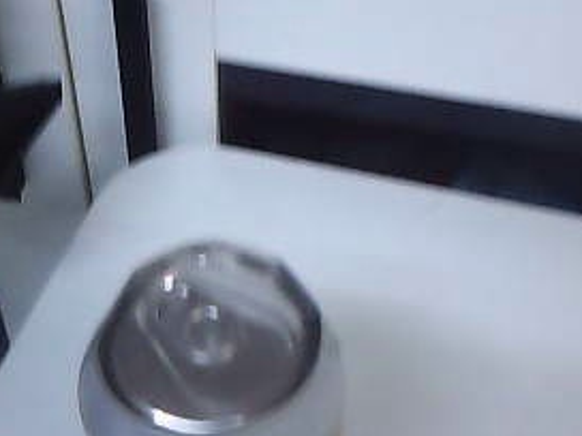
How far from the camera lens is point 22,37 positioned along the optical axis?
438mm

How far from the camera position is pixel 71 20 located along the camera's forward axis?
0.42 m

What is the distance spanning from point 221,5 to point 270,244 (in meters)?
0.10

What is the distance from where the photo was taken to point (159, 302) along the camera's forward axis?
23.8 centimetres

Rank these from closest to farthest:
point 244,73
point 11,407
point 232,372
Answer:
point 232,372
point 11,407
point 244,73

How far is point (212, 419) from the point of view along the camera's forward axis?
0.718 feet

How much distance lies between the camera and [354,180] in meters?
0.43

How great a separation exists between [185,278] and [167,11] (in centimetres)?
19.7

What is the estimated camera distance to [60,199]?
1.694 ft

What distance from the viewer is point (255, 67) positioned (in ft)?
1.38

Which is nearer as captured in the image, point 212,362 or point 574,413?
point 212,362

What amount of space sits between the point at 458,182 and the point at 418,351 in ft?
0.33

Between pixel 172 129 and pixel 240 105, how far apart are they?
0.129 ft

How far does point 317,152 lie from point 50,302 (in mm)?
140

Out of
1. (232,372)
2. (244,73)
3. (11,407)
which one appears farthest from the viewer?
(244,73)

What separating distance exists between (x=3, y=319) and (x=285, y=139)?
26.3 cm

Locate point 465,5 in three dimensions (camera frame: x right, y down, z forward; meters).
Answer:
(0.068, -0.083, 0.372)

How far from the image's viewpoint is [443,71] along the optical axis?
15.72 inches

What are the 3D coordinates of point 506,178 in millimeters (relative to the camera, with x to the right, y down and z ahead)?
(97, -18, 437)

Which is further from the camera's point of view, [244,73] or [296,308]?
[244,73]

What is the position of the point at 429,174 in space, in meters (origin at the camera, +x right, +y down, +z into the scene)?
(0.063, -0.020, 0.445)

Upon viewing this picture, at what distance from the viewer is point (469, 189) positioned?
44.5 cm

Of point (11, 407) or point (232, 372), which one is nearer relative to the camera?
point (232, 372)
